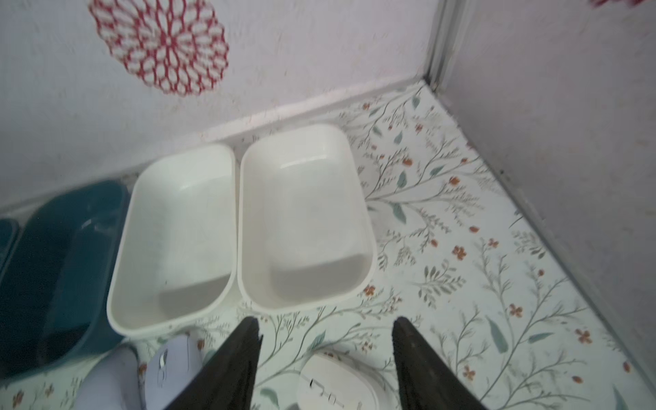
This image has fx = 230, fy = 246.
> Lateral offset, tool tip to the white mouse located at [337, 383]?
Best guess: 0.012 m right.
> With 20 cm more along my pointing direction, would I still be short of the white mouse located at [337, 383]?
no
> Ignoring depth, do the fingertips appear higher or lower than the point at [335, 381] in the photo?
In the photo, the fingertips appear higher than the point at [335, 381].
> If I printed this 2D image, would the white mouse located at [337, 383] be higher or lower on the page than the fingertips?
The white mouse located at [337, 383] is lower in the 2D image.
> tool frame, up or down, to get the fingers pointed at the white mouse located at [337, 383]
Shift down.
